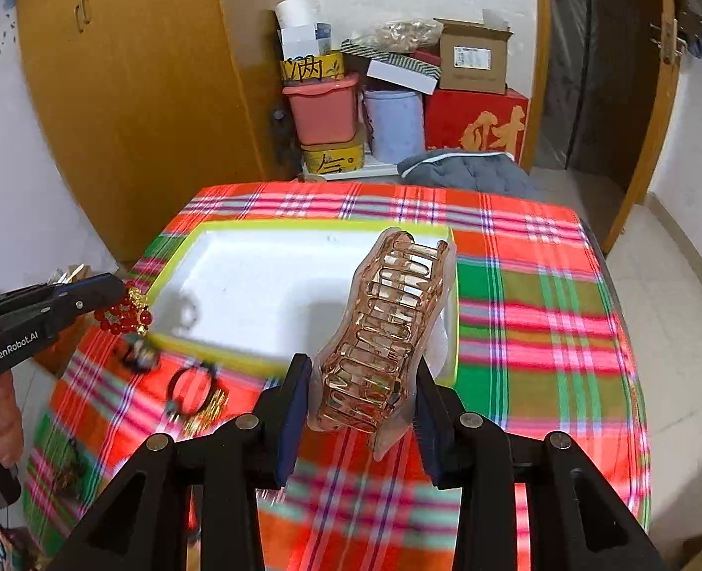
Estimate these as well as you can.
- Distance (the small dark ornament at (139, 356), the woven plaid cloth at (532, 311)): 0.354 m.
- distance the spot at pixel (552, 97) to the spot at pixel (445, 199): 1.436 m.
- the woven plaid cloth at (532, 311) distance from lens: 0.234 m.
- range delta the spot at pixel (534, 253) minus the spot at pixel (470, 367): 0.067 m.
- sensor-to-small dark ornament at (139, 356) distance: 0.225 m.
